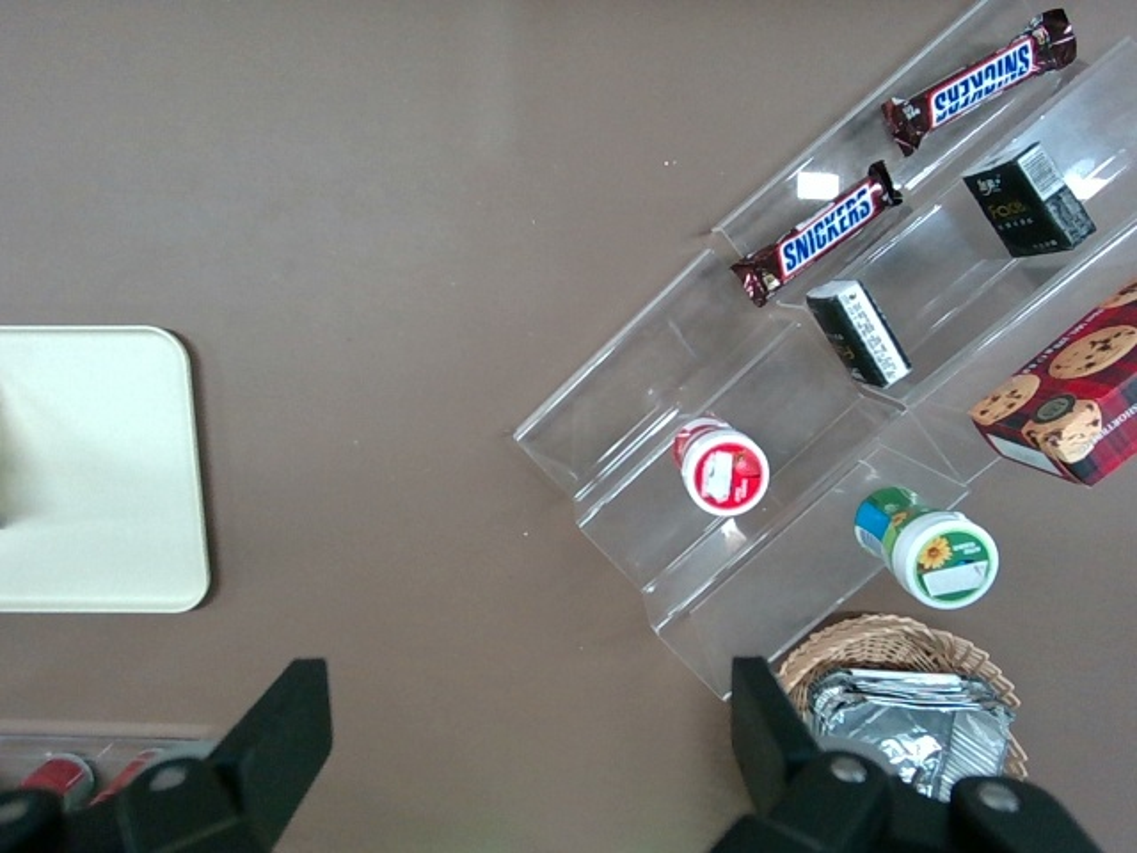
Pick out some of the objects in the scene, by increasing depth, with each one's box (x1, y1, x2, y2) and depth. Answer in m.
white green plastic jar: [855, 487, 998, 610]; 0.376 m
chocolate bar: [732, 162, 902, 306]; 0.517 m
clear plastic tiered shelf: [515, 2, 1137, 695]; 0.578 m
wicker basket: [778, 615, 1027, 778]; 0.613 m

